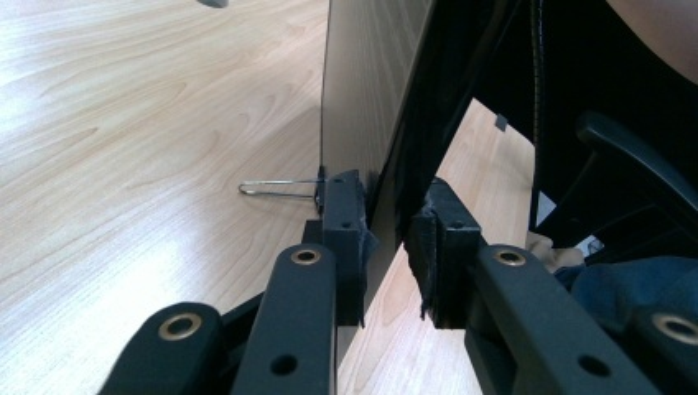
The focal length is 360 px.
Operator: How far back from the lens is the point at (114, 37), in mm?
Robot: ~346 millimeters.
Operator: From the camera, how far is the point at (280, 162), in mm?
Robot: ~349 millimeters.
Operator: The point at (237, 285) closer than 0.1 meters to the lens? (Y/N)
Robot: N.
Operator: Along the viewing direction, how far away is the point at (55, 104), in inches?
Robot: ~11.0 inches.
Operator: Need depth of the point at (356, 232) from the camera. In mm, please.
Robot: ~80 millimeters.
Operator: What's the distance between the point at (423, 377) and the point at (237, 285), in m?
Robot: ~0.166 meters.
